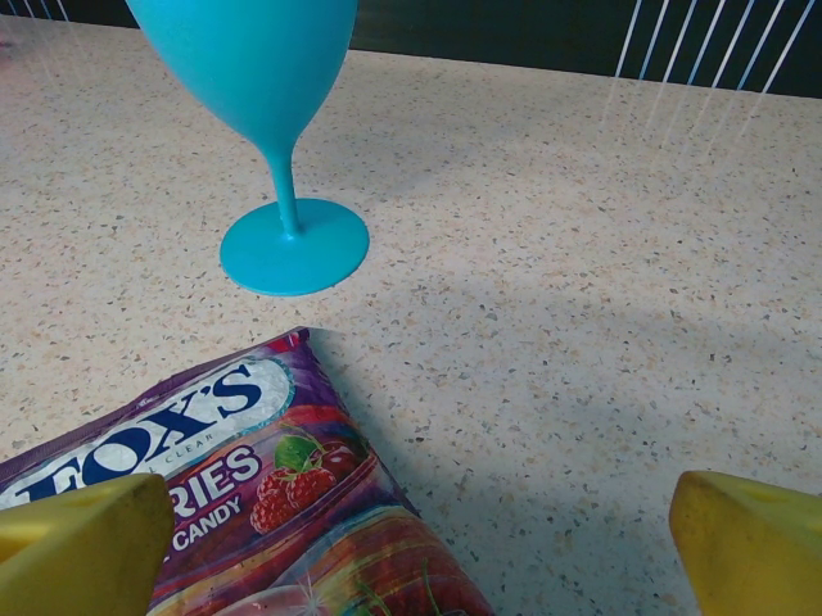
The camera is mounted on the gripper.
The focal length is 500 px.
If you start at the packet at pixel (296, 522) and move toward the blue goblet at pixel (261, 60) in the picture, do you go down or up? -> up
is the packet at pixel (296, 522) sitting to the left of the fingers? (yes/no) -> yes
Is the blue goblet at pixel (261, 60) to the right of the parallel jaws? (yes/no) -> no
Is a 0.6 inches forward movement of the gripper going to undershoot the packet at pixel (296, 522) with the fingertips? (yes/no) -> yes
